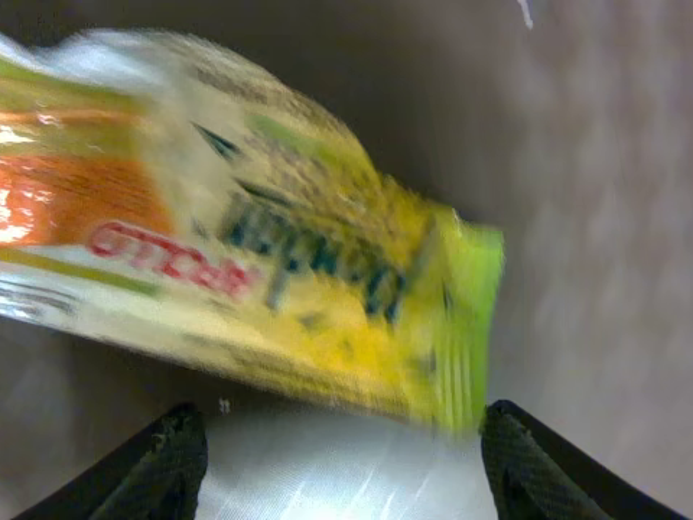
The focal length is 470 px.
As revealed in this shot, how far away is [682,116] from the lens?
4.82 inches

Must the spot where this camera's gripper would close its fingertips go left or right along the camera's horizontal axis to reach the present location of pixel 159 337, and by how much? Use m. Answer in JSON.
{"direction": "left", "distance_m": 0.030}

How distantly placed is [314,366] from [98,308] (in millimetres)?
39

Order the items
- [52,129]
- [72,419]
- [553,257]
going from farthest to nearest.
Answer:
[553,257]
[72,419]
[52,129]

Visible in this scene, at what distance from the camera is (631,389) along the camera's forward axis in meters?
0.12

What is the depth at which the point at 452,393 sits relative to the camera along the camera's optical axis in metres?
0.10

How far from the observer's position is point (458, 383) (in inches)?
3.95

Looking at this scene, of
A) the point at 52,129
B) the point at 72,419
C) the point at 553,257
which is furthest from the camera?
the point at 553,257

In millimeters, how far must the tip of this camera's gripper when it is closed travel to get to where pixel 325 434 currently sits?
14

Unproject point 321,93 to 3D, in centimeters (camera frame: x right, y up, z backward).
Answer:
(-0.6, 3.7, -10.3)

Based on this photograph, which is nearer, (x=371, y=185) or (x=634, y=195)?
(x=371, y=185)

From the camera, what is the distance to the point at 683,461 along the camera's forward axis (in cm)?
13.0

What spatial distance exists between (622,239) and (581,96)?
0.04 metres

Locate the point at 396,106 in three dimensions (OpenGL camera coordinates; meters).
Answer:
(0.011, 0.035, -0.106)

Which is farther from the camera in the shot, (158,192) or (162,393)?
(162,393)

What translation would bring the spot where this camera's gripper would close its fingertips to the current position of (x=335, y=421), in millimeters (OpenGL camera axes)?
(0, -3, -13)

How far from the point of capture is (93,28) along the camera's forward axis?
0.09 m

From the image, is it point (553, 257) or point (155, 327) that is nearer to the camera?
point (155, 327)

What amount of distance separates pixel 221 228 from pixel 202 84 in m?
0.03

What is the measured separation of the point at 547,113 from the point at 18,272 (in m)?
0.12

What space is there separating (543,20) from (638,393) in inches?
3.91

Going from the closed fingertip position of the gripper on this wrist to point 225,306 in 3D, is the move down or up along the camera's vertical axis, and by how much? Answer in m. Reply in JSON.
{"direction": "up", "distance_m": 0.025}

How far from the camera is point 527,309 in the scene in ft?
0.38

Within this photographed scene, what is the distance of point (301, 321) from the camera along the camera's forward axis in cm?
8.7

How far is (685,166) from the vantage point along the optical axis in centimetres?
12.4

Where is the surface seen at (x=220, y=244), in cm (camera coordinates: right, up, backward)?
(-2.2, 0.3, -8.2)

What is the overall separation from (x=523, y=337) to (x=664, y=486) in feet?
0.21
